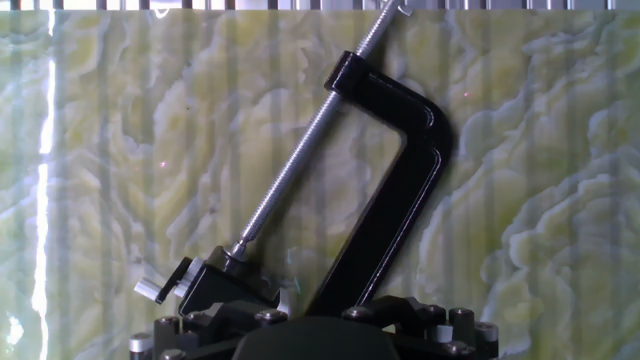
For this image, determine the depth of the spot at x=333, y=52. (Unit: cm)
Maybe 42.0 cm.
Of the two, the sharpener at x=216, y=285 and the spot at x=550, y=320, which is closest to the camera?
Pretty sure it's the sharpener at x=216, y=285.
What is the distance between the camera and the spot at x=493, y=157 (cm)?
It's roughly 42.2 cm from the lens.
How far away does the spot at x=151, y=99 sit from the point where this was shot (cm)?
That's 41.6 cm.
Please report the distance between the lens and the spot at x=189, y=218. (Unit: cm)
It's 41.8 cm away.
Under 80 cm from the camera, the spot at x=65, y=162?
Yep.
